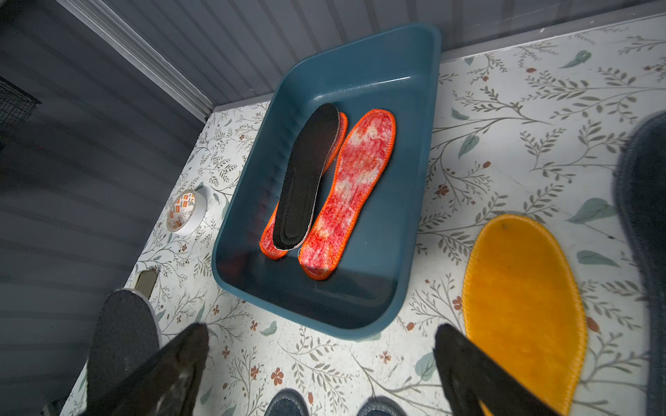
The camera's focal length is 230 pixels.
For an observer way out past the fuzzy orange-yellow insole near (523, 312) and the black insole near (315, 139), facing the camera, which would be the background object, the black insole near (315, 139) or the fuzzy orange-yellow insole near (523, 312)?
The fuzzy orange-yellow insole
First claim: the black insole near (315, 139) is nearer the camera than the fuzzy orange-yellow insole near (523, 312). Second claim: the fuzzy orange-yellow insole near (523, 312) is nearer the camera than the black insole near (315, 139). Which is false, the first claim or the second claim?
The first claim
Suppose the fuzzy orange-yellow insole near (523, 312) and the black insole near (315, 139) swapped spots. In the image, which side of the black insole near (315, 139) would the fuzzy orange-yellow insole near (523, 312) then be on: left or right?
Left
